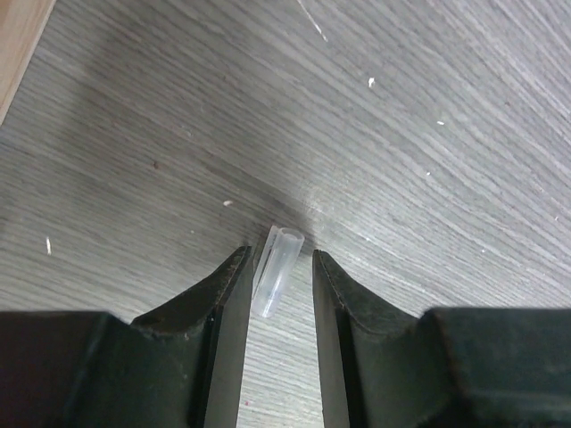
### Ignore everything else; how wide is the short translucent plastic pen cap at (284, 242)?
15 millimetres

